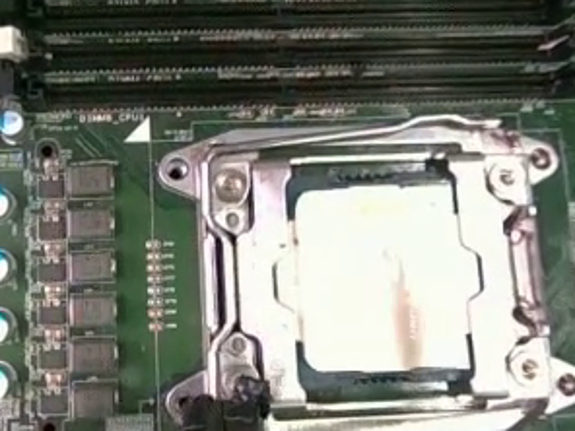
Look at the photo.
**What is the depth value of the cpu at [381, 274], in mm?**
Around 192 mm.

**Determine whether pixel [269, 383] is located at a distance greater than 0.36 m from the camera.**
No.

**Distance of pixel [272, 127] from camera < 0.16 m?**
No.

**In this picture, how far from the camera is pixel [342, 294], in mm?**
Around 190 mm.

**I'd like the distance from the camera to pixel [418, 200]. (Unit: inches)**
Around 7.7 in.

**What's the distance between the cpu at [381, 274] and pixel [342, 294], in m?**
Around 0.011 m.

